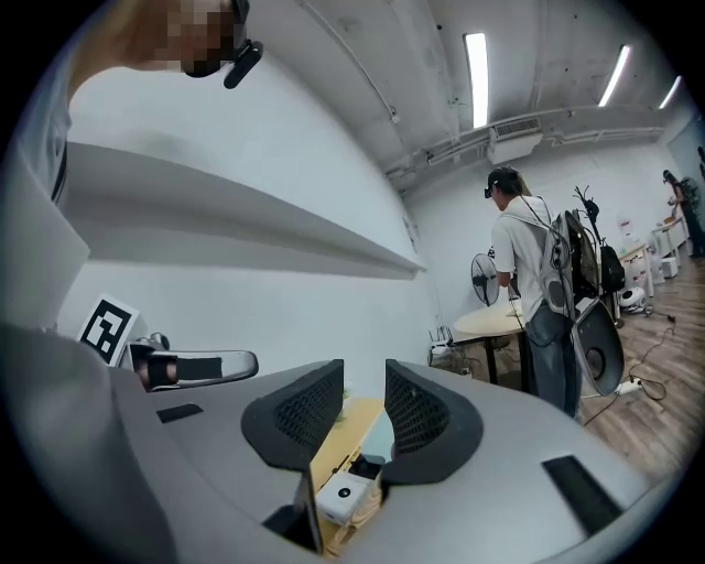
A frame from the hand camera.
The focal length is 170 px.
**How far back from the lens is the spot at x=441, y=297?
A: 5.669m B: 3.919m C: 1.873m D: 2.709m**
D: 2.709m

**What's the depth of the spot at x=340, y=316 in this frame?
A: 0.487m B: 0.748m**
B: 0.748m

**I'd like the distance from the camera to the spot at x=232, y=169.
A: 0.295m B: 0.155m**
A: 0.295m

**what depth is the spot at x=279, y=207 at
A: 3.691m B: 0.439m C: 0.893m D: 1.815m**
B: 0.439m

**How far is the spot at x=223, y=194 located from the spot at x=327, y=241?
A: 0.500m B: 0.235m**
A: 0.500m

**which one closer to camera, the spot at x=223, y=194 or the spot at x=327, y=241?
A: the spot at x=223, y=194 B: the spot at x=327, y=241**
A: the spot at x=223, y=194

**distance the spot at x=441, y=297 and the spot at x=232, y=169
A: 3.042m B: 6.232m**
A: 3.042m

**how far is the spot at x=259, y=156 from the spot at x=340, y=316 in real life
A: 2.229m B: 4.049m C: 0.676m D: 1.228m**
C: 0.676m

